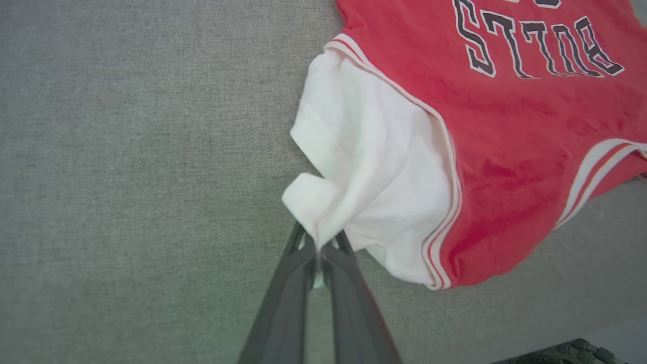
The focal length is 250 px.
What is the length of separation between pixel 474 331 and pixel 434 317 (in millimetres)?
26

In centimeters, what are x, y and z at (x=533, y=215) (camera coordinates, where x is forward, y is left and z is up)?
(13.7, -12.0, -2.3)

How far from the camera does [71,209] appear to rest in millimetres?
121

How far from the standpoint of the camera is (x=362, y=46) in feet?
0.461

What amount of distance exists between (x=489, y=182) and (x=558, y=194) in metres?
0.041

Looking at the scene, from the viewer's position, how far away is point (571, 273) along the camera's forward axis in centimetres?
14.4

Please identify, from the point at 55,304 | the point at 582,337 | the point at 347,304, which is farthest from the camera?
the point at 582,337

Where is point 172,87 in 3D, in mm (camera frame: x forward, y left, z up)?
(134, 81, 48)

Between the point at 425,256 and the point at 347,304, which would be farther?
the point at 425,256

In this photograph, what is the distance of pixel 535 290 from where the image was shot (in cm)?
14.1

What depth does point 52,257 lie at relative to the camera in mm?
116

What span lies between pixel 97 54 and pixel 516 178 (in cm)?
25.0

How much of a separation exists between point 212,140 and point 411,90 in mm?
115

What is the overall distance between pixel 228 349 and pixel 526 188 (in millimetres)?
184

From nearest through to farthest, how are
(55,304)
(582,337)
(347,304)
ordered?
(347,304) < (55,304) < (582,337)

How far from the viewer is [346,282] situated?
0.067 meters

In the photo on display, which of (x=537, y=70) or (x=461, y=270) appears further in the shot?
(x=537, y=70)

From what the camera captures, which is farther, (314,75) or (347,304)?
(314,75)

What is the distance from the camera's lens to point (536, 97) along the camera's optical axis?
6.08 inches

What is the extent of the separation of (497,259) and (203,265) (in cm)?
15.3

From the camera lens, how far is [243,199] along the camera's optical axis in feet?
0.425

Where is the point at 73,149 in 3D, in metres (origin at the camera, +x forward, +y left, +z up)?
(0.125, 0.129, 0.013)

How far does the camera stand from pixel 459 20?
0.546 ft
